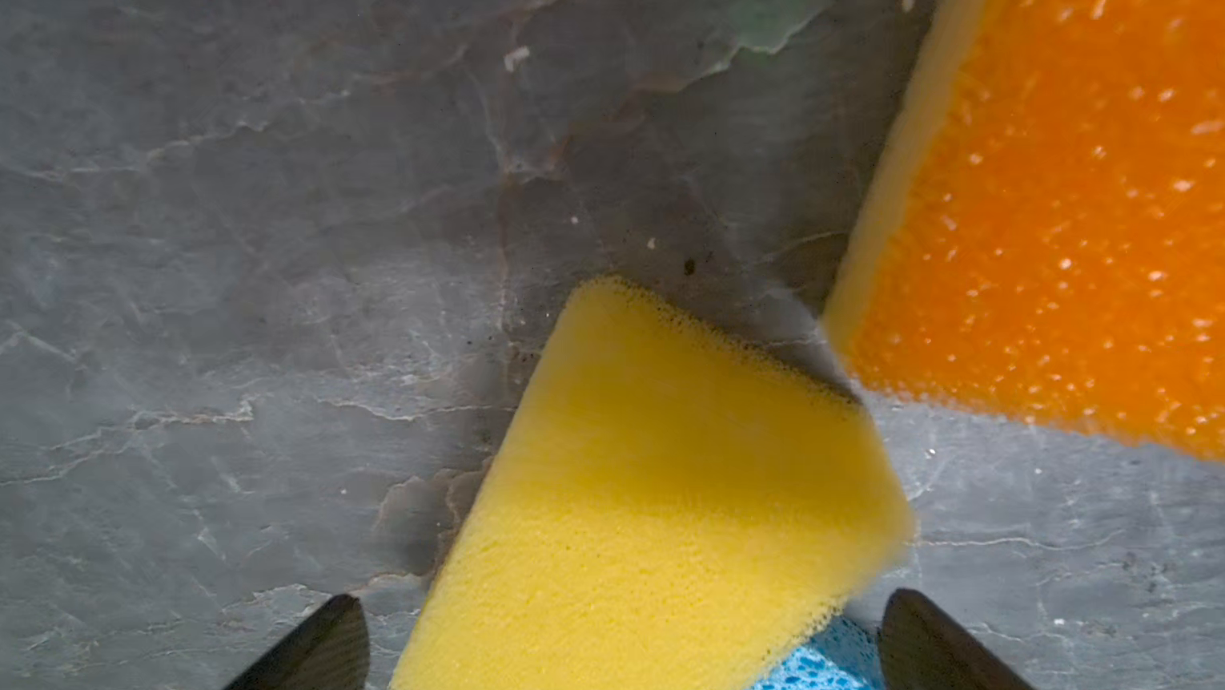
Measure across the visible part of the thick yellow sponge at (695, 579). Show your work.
Real span ≈ 6.9 cm
Endpoints: (485, 480), (809, 633)
Apparent span = √((809 − 485)² + (633 − 480)²) = 358 px
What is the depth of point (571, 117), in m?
0.09
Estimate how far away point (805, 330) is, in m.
0.10
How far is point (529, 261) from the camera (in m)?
0.10
